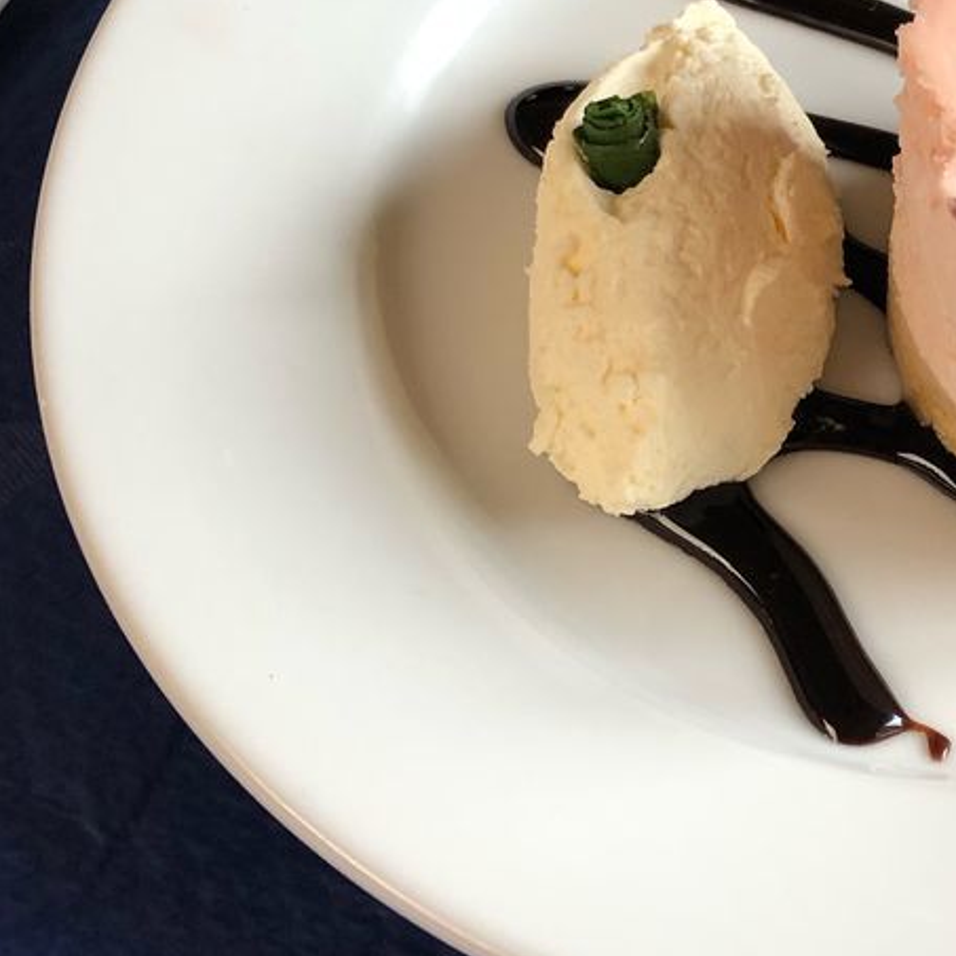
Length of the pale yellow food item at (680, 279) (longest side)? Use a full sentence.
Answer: From one end to the other, the pale yellow food item at (680, 279) is roughly 0.060 m.
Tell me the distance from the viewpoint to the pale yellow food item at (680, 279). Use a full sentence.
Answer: The camera sees the pale yellow food item at (680, 279) at a depth of 0.351 m.
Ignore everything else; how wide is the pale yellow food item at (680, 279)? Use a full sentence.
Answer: To grasp the pale yellow food item at (680, 279), the gripper must open about 0.036 m.
